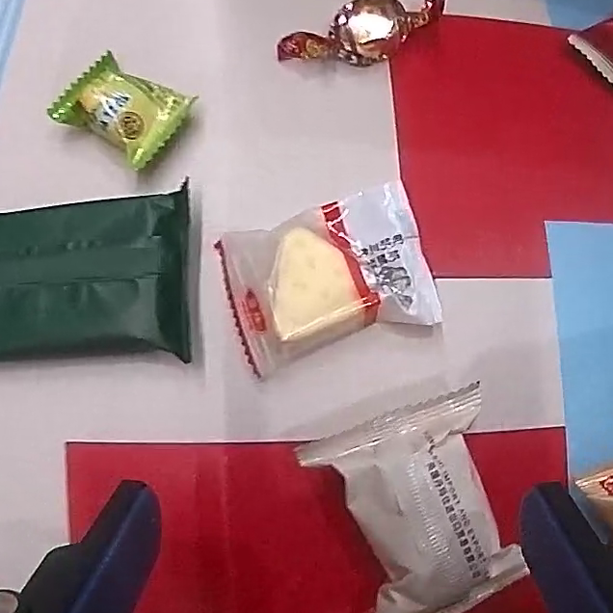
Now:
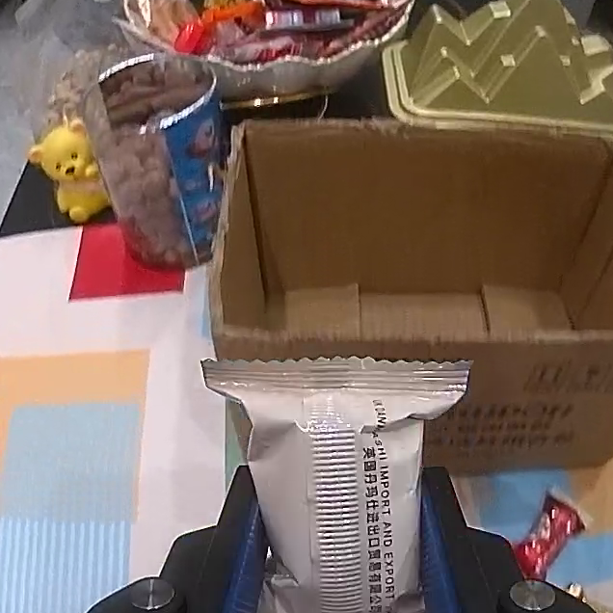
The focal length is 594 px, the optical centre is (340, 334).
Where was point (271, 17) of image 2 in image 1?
out of view
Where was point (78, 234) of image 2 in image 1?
out of view
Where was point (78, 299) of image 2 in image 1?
out of view
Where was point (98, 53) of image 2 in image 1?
out of view
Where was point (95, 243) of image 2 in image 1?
out of view
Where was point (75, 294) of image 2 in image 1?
out of view
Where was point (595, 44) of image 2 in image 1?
out of view
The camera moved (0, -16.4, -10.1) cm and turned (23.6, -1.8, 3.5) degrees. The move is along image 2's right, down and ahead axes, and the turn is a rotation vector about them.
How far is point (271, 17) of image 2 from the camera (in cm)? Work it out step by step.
In image 1: out of view, so can't triangulate
Depth by eye ≈ 45.8 cm
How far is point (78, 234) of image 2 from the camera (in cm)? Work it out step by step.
In image 1: out of view, so can't triangulate
Depth by eye ≈ 47.3 cm
